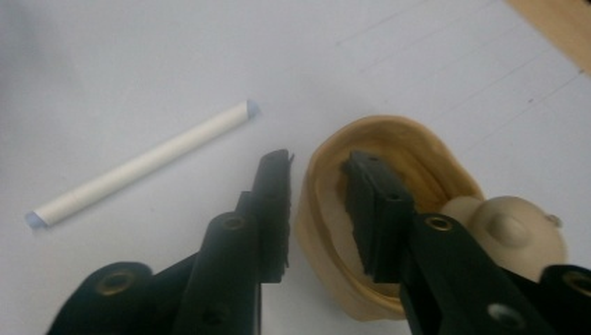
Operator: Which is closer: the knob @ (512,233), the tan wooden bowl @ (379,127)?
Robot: the knob
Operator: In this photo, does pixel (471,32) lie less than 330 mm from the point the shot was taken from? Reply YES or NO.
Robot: YES
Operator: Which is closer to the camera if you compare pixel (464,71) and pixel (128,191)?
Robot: pixel (128,191)
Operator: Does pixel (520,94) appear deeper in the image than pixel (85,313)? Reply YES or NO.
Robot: YES
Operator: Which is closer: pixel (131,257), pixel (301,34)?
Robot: pixel (131,257)
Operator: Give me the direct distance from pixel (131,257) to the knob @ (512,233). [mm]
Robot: 179 mm
